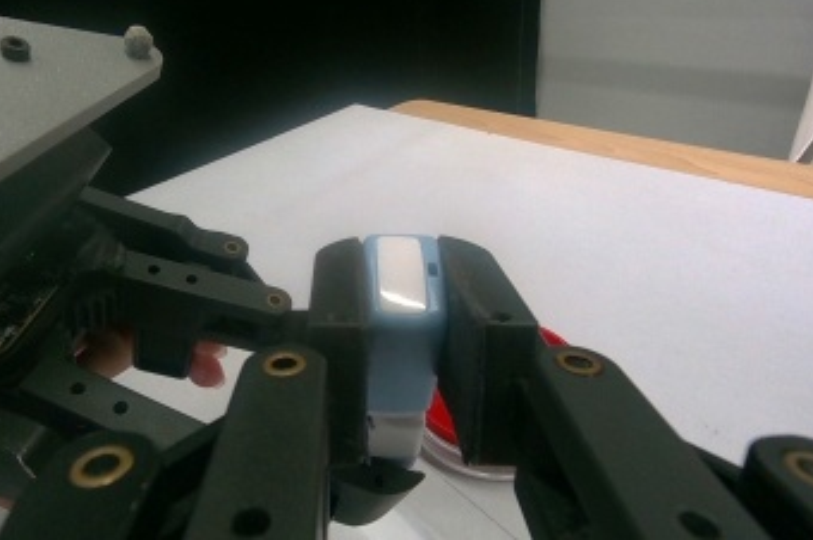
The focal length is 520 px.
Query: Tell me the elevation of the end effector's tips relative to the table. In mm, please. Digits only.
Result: 119
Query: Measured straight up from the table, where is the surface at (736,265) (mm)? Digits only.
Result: 0
